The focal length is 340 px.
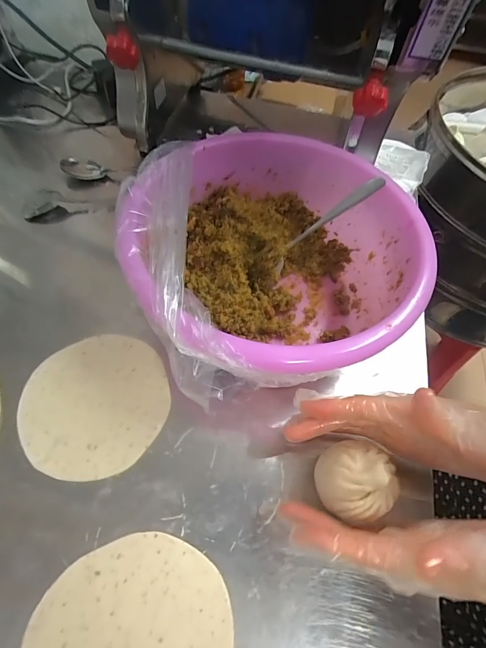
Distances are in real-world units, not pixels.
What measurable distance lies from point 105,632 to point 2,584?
8.4 centimetres

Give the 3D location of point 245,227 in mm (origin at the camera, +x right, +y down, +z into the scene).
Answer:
(3, -104, 373)

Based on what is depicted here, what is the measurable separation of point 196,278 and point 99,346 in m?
0.116

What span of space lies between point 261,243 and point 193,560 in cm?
30.3

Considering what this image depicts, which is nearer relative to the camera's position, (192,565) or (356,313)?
(192,565)

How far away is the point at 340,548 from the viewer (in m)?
0.217

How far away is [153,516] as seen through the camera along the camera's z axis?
0.891 ft

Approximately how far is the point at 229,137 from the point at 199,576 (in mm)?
390

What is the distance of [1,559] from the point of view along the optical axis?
0.254 meters

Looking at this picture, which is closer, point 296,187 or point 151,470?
point 151,470

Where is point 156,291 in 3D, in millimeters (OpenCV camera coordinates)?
(-62, -23, 246)

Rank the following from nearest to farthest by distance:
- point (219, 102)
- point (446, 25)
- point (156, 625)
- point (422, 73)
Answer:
point (156, 625), point (446, 25), point (422, 73), point (219, 102)

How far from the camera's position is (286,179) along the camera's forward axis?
0.395m

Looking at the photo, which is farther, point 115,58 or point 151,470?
point 115,58

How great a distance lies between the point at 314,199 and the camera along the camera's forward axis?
0.404 metres

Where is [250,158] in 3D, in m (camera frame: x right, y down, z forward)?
(0.009, -0.181, 0.376)

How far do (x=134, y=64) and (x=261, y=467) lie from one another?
43.6 cm

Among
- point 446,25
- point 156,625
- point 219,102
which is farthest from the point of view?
point 219,102

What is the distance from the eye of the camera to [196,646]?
0.755 ft

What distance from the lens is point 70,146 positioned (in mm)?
610

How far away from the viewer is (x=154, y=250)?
0.878 feet

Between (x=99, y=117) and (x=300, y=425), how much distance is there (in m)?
0.630

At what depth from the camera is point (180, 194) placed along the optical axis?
305mm
